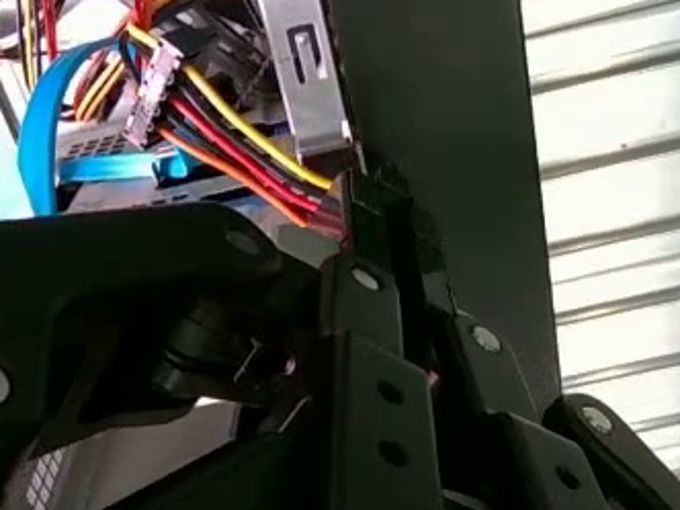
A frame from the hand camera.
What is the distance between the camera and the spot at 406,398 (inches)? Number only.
3.7
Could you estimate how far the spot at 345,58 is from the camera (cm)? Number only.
15.9
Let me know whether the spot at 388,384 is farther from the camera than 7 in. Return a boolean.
False
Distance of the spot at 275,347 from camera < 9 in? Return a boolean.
True
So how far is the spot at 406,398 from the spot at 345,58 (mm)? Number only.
85
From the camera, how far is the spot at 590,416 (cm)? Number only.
11.9
